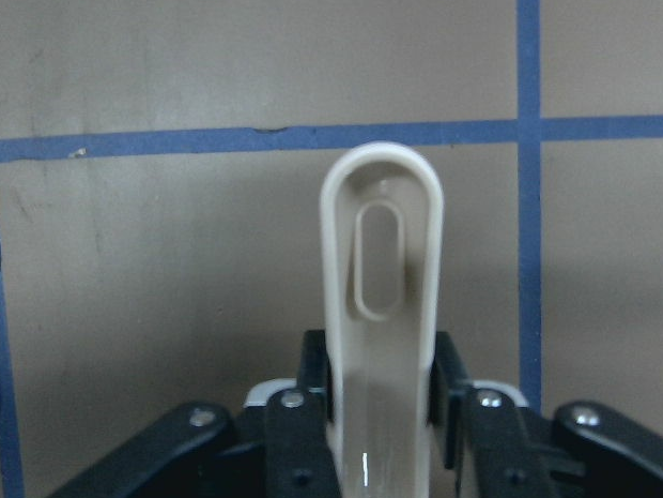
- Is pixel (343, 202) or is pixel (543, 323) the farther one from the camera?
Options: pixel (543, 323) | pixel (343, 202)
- pixel (543, 323)
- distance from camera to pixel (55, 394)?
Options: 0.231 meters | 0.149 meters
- 0.231 meters
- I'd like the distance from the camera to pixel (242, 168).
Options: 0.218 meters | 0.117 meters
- 0.218 meters
